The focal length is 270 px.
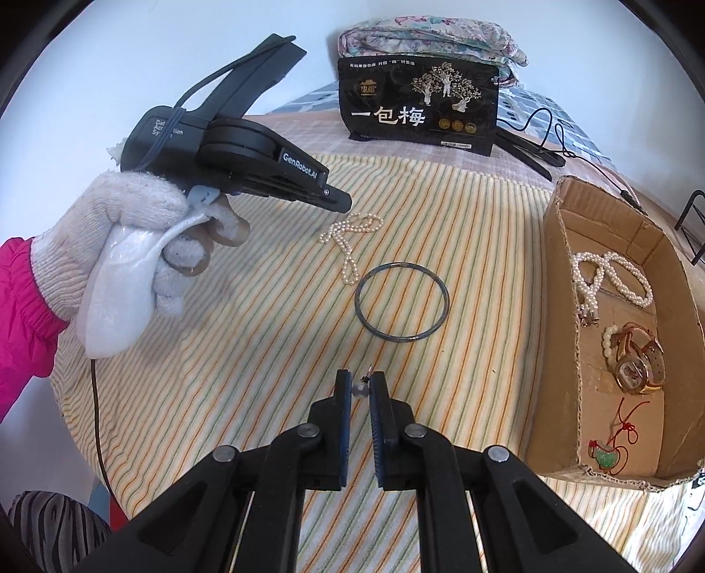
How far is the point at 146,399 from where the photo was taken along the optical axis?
0.174m

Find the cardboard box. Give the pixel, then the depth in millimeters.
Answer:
(559,282), 145 millimeters

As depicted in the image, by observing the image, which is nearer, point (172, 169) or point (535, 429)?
point (172, 169)

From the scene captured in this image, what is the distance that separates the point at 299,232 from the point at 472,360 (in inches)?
7.53

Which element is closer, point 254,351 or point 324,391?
point 324,391

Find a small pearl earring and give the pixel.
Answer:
(360, 388)

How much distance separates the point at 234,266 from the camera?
24.1 centimetres

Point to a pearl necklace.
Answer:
(337,236)

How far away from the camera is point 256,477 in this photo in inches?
2.45

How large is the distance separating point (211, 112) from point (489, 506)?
7.31 inches

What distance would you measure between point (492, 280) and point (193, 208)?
0.216 meters

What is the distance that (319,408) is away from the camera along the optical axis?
0.297 feet

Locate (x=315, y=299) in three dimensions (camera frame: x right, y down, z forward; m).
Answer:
(-0.030, -0.006, 0.209)

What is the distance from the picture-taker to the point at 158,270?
12.1cm

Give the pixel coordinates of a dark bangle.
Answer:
[402, 301]

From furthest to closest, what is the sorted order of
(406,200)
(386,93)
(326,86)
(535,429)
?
1. (326,86)
2. (386,93)
3. (406,200)
4. (535,429)

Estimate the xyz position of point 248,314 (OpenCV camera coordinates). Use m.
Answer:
(-0.085, 0.006, 0.209)

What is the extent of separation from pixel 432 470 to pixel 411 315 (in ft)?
0.455

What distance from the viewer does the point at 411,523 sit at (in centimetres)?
11.7

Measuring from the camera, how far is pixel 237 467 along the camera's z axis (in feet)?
0.200

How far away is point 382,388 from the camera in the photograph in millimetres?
103
